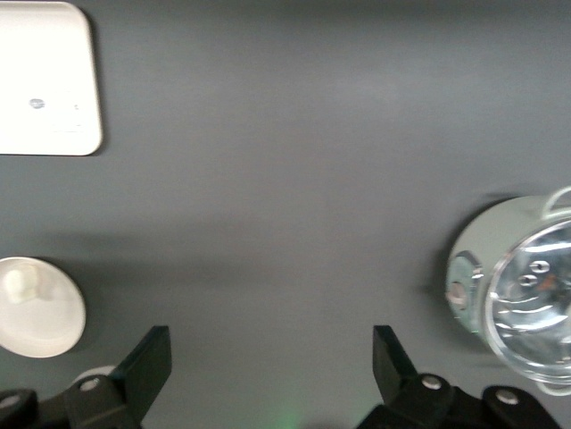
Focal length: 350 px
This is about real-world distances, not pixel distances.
the point at (x=260, y=322) distance from the point at (x=259, y=121): 14 inches
farther one between the point at (x=111, y=39) and the point at (x=205, y=357): the point at (x=205, y=357)
proximity winner the point at (x=92, y=392) vs the point at (x=159, y=31): the point at (x=92, y=392)
camera range to the point at (x=0, y=308): 25 inches
farther target (the point at (x=260, y=322), the point at (x=259, y=121)): the point at (x=260, y=322)
